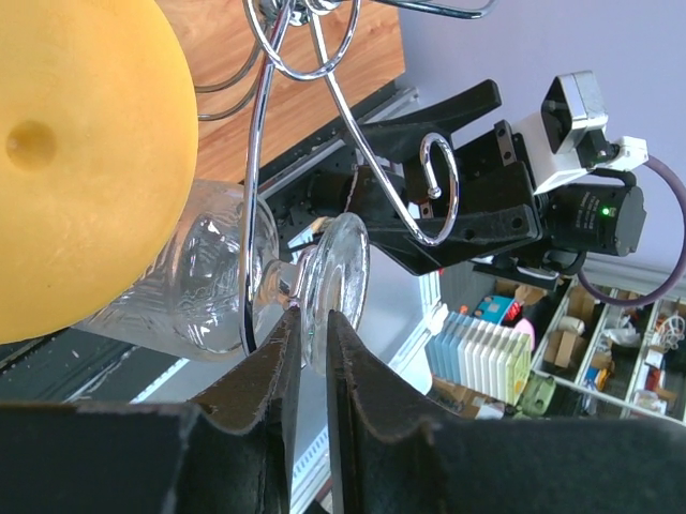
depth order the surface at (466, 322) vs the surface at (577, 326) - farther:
the surface at (577, 326)
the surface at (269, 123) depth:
22.5 inches
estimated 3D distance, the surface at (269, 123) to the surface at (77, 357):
13.4 inches
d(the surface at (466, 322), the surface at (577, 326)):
102.4 inches
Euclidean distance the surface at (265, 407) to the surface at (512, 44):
29.8 inches
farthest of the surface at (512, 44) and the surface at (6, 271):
the surface at (512, 44)
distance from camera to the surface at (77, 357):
17.1 inches
